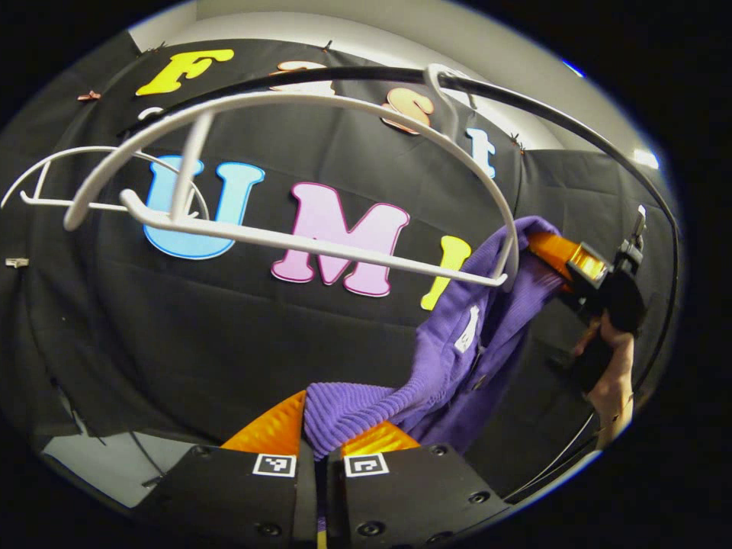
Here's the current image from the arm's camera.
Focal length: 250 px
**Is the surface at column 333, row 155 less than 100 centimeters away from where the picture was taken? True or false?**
True.

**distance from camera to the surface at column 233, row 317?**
~55.1 centimeters.

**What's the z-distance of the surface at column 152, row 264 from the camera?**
~46.2 centimeters.

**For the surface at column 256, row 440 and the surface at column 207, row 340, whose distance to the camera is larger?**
The surface at column 207, row 340.

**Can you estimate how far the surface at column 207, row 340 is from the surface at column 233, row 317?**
~11.2 centimeters.

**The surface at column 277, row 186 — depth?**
~57.7 centimeters.

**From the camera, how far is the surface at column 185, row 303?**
~50.6 centimeters.

